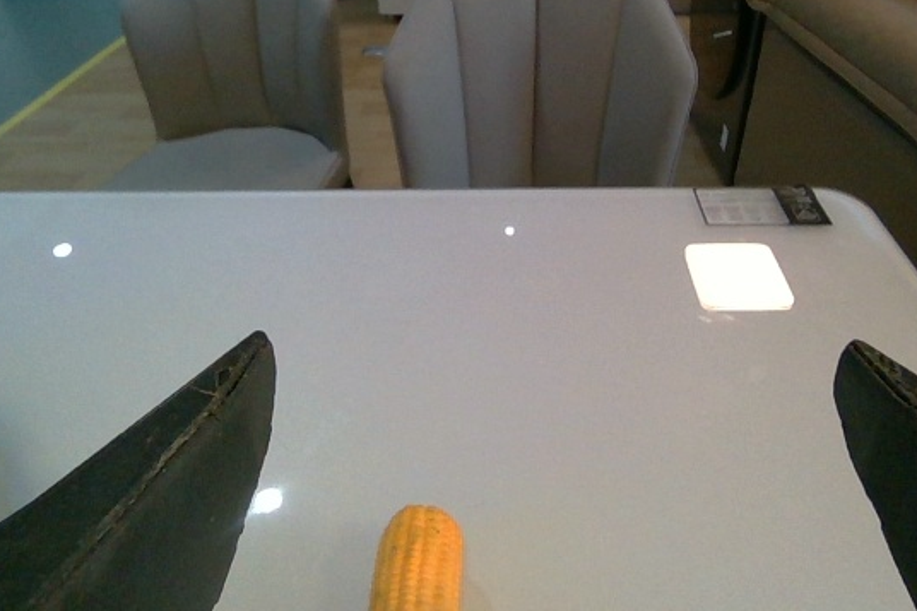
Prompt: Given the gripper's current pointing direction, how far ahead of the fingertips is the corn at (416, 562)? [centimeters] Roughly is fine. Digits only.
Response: 14

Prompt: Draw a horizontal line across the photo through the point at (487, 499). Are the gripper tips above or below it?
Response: above

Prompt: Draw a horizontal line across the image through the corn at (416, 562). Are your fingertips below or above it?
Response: above

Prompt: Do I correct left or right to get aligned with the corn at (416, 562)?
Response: left

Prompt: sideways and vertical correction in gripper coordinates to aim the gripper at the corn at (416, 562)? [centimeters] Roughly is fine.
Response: left: 5, down: 28

